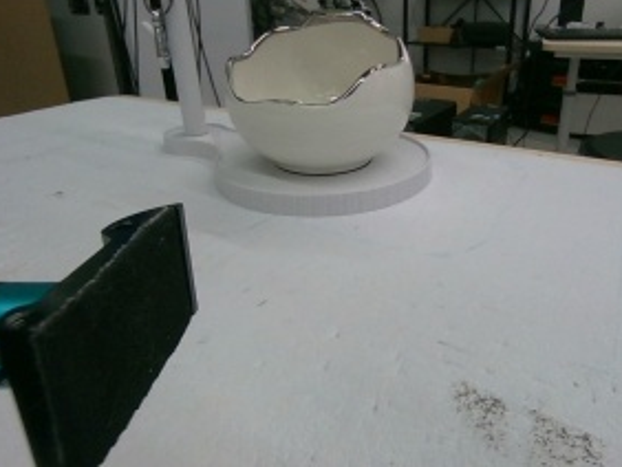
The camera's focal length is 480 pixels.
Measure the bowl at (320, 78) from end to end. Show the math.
True size ≈ 12.3 cm
Endpoints: (235, 124), (412, 68)
Size in the image = √((412 − 235)² + (124 − 68)²) = 186 px
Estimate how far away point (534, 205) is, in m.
0.32
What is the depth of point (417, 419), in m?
0.16
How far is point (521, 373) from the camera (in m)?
0.18
